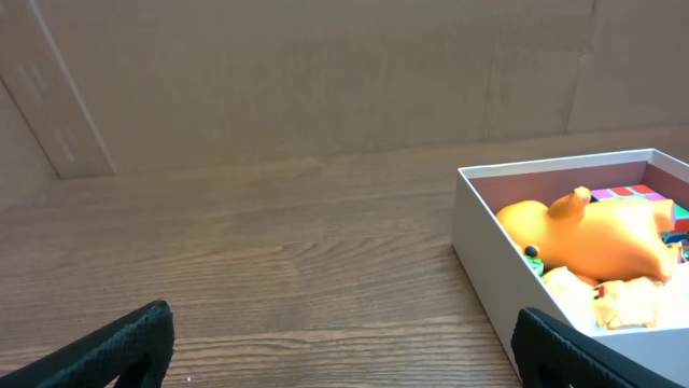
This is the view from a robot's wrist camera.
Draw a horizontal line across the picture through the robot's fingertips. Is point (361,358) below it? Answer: Yes.
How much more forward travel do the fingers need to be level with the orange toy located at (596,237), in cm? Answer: Roughly 15.3 cm.
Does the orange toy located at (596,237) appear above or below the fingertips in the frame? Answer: The orange toy located at (596,237) appears above the fingertips in the frame.
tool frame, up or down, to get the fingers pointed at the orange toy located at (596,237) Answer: Move down.
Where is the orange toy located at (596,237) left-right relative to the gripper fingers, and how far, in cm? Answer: Something like 19.2 cm to the right.
